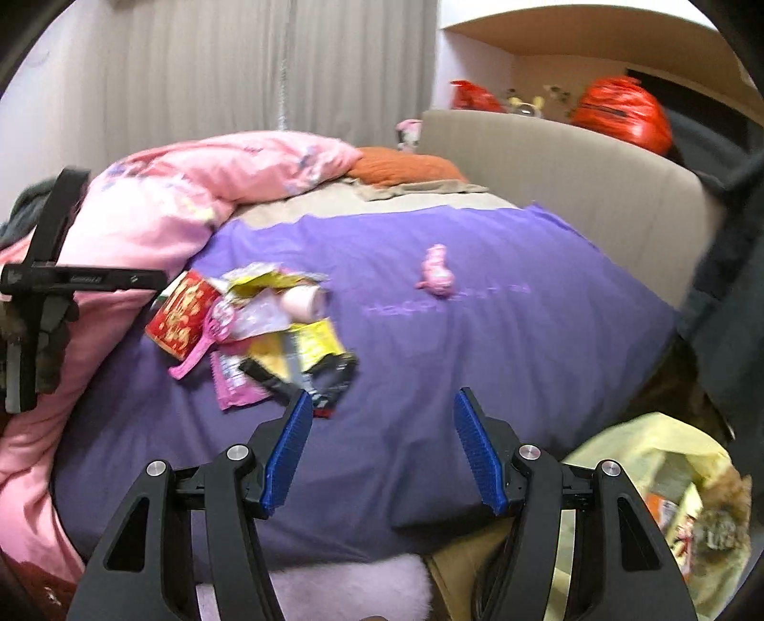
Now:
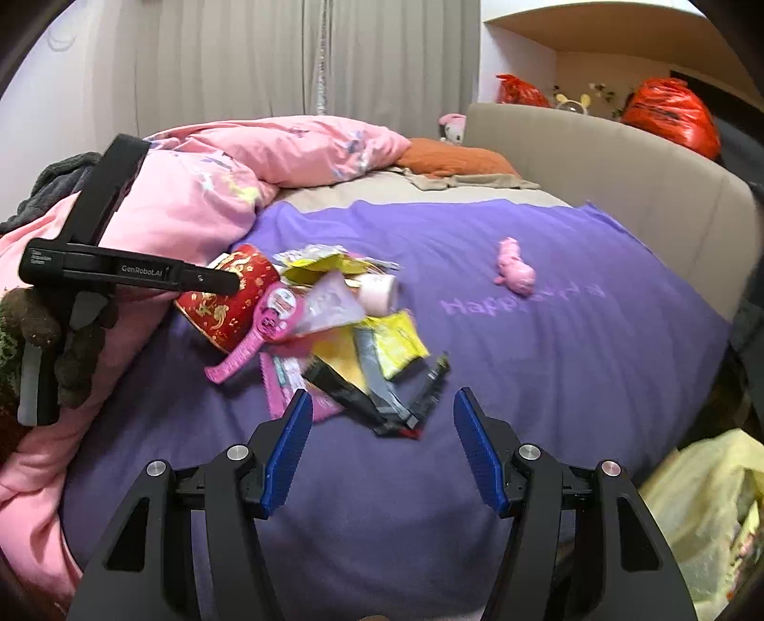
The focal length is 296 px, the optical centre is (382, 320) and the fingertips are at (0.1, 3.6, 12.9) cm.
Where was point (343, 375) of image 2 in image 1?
[270, 368]
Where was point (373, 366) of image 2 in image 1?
[295, 362]
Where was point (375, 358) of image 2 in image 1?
[297, 356]
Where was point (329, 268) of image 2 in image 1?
[265, 284]
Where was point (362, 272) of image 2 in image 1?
[292, 285]
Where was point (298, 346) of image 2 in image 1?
[239, 347]
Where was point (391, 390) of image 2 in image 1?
[309, 380]
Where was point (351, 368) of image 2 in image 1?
[278, 363]
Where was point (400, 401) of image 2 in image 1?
[315, 388]
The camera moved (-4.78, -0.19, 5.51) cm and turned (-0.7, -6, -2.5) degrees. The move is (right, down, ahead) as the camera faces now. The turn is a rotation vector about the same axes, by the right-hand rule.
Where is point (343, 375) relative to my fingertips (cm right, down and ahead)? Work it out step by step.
Match in image 1: (270, 368)
Lens distortion: too large to triangulate
Estimated depth ~ 20.7 cm
Right of the camera = (x - centre x) * depth / focal length = (343 - 382) * 20.7 / 296 = -2.7 cm
Down from the camera = (y - centre y) * depth / focal length = (375 - 320) * 20.7 / 296 = 3.8 cm
From the fingertips = (right, down, depth) - fingertips = (-2.7, 3.8, 20.7) - (0.1, 3.6, 12.9) = (-2.8, 0.2, 7.8) cm
Would the fingertips close on that exact spot? no
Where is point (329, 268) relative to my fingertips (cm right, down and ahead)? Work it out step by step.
Match in image 1: (265, 284)
Lens distortion: too large to triangulate
Estimated depth ~ 25.0 cm
Right of the camera ~ -4.6 cm
Down from the camera ~ -4.5 cm
From the fingertips = (right, down, depth) - fingertips = (-4.6, -4.5, 25.0) - (0.1, 3.6, 12.9) = (-4.7, -8.1, 12.1) cm
Would the fingertips close on that exact spot? no
